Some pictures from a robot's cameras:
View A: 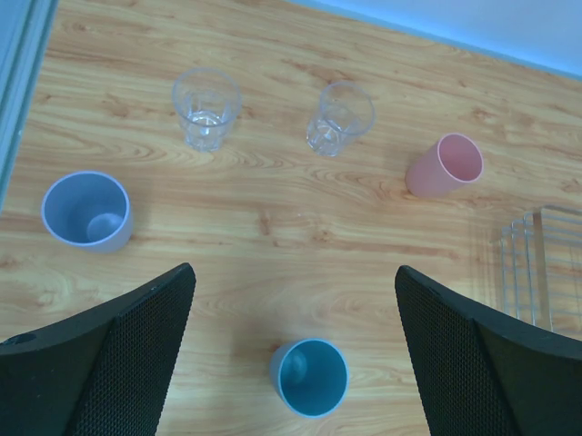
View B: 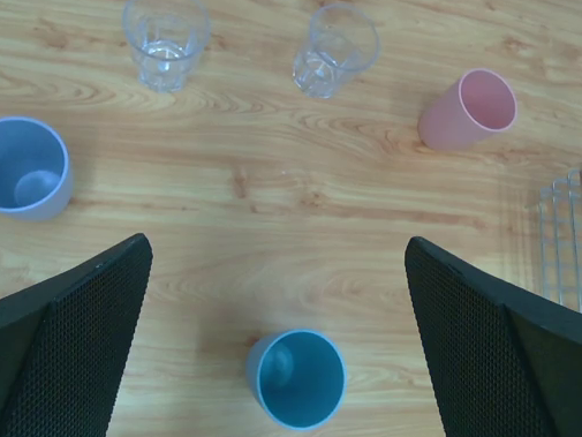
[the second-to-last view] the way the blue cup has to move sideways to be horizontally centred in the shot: right.
